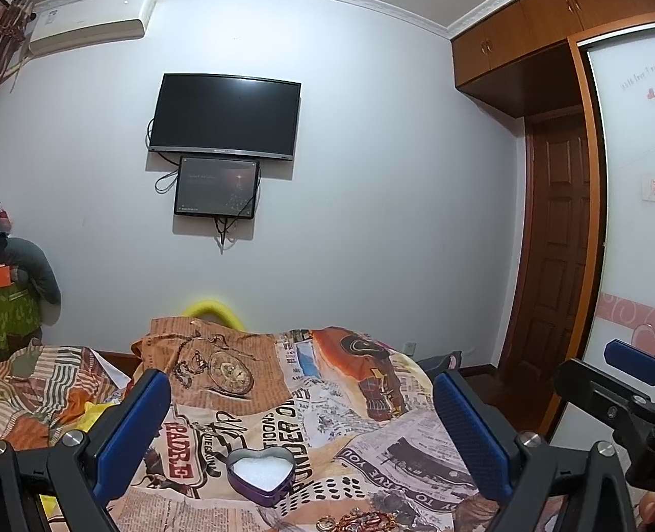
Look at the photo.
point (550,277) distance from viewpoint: 172 centimeters.
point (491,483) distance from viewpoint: 7 centimeters.
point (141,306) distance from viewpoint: 142 centimeters.
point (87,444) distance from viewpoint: 6 centimeters.
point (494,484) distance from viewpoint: 6 centimeters.
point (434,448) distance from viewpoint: 46 centimeters.
